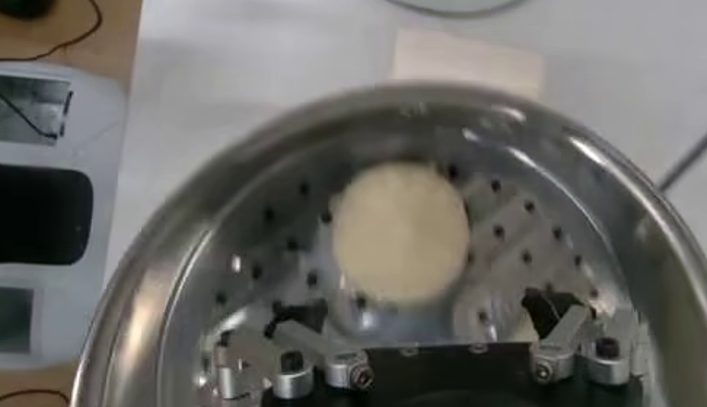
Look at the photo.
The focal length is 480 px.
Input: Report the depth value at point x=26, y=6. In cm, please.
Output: ~117.0 centimeters
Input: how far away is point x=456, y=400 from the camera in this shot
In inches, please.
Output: ~5.4 inches
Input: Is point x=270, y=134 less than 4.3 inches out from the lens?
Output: no
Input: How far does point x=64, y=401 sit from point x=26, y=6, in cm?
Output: ~89.9 centimeters
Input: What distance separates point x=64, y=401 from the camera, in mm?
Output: ~1127 millimeters
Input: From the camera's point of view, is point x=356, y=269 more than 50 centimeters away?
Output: no
